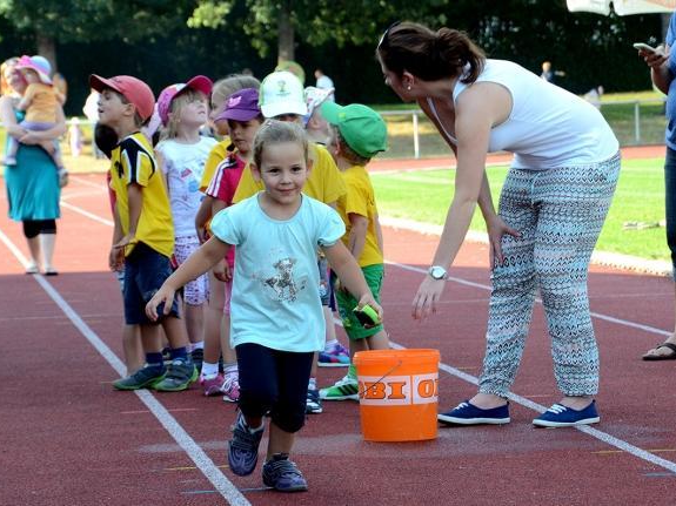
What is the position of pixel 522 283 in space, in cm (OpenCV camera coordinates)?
(89, 15, 978)

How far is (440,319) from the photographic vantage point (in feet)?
50.9

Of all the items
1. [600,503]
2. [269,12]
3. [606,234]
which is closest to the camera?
[600,503]

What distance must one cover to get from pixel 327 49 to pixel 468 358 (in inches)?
2550

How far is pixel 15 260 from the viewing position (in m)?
24.0

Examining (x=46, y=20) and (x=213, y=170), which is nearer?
(x=213, y=170)

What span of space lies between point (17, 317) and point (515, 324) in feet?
25.1

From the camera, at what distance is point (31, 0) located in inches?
2562

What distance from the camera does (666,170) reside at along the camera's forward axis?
12596mm

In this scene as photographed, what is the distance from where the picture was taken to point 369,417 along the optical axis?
931cm

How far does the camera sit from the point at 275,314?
26.4 feet

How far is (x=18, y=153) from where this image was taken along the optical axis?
69.3 ft

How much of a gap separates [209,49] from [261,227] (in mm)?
69622

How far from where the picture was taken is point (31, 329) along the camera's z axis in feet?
51.5

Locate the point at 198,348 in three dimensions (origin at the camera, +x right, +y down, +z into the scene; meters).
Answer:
(-0.89, 0.61, 12.98)

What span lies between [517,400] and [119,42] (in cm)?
6631

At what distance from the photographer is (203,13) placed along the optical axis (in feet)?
212

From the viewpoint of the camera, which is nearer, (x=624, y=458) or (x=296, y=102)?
(x=624, y=458)

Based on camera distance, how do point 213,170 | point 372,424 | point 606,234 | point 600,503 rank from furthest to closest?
point 606,234
point 213,170
point 372,424
point 600,503

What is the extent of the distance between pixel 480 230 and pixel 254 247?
1627 cm

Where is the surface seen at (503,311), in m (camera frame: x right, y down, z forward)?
(0.80, 0.29, 9.87)

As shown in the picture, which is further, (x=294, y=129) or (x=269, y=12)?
(x=269, y=12)

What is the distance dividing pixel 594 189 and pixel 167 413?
2.67m
